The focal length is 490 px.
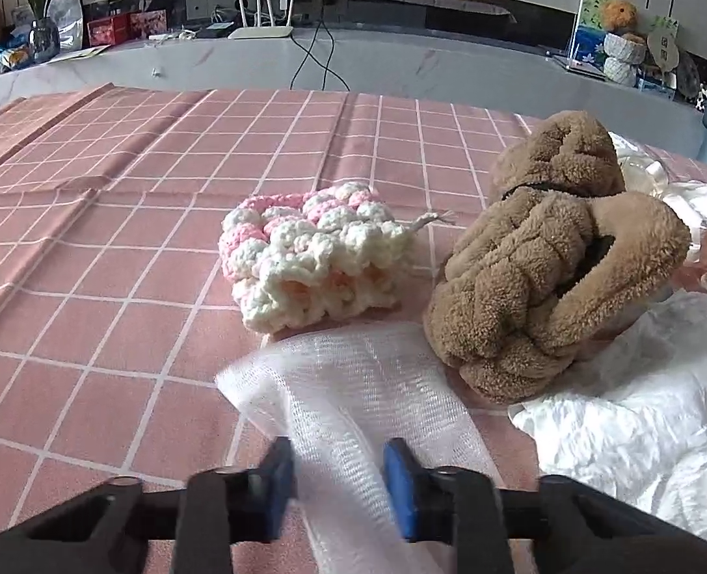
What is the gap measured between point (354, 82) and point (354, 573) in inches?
58.11

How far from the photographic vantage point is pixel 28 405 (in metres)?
0.175

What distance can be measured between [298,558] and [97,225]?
9.88 inches

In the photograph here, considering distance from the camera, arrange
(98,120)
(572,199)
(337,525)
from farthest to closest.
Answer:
(98,120), (572,199), (337,525)

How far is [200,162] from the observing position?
0.365 meters

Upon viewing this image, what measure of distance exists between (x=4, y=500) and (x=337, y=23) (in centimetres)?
168.7

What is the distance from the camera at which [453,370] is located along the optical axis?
0.201 metres

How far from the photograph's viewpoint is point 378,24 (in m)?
1.520

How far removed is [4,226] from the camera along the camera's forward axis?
0.959 ft

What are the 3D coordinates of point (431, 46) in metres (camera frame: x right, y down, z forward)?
(0.235, -0.736, 1.332)

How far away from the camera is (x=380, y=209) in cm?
22.6

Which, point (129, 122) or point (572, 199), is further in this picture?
point (129, 122)

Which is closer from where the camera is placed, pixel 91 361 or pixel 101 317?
pixel 91 361

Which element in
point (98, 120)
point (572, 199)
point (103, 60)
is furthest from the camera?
point (103, 60)

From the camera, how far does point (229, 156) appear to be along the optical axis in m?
0.373

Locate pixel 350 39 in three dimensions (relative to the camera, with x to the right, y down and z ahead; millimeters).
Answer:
(-8, -753, 1336)

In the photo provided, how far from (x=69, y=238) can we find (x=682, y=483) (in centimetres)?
34.5

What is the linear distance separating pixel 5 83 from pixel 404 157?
192.2 centimetres

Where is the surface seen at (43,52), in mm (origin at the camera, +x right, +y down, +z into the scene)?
(-1194, -953, 1444)

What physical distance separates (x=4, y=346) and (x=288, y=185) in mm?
210

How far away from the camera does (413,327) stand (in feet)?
0.692

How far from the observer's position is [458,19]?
1.470m

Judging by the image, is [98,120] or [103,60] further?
[103,60]
